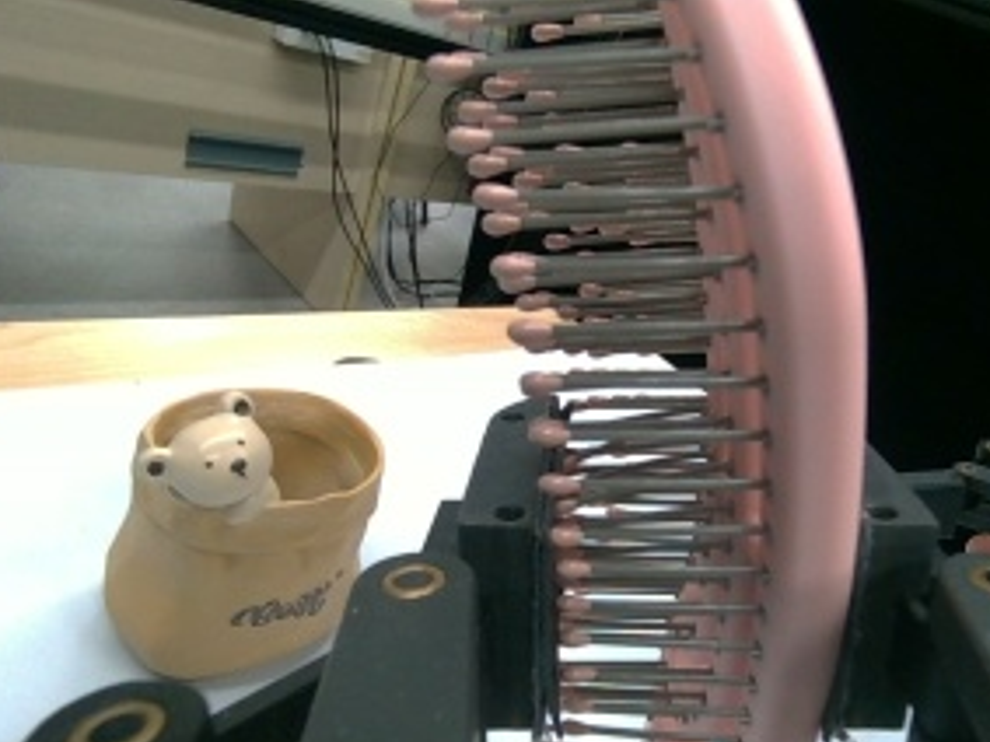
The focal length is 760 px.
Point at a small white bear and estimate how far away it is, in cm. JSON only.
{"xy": [211, 463], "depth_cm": 20.9}
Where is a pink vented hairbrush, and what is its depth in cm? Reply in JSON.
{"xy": [655, 124], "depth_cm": 7.3}
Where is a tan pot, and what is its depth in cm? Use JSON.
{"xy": [229, 589], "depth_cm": 23.7}
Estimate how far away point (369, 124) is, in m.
1.538
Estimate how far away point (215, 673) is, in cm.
25.2
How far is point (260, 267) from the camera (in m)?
1.869
